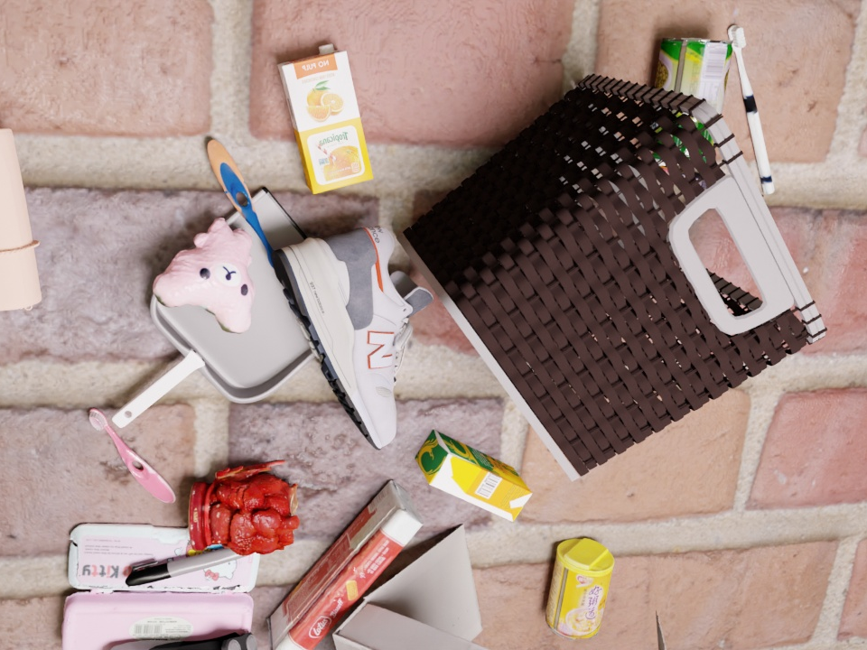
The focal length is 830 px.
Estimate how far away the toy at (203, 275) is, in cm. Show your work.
Edge pixels: (224, 218), (224, 329)
Real span ≈ 10.1 cm
Apparent span = 329 - 218 = 111 px
Distance = focal length · real span / apparent span = 830 · 10.1 / 111 = 75.5 cm
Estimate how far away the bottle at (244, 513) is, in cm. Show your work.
Edge pixels: (188, 518), (299, 518)
Real span ≈ 11.4 cm
Apparent span = 299 - 188 = 111 px
Distance = focal length · real span / apparent span = 830 · 11.4 / 111 = 85.2 cm
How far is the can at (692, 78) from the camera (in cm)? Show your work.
Edge pixels: (655, 65), (727, 77)
Real span ≈ 7.2 cm
Apparent span = √((727 - 655)² + (77 - 65)²) = 73 px
Distance = focal length · real span / apparent span = 830 · 7.2 / 73 = 81.9 cm
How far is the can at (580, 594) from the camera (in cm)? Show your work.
Edge pixels: (587, 537), (570, 638)
Real span ≈ 12.4 cm
Apparent span = √((587 - 570)² + (638 - 537)²) = 102 px
Distance = focal length · real span / apparent span = 830 · 12.4 / 102 = 100.9 cm
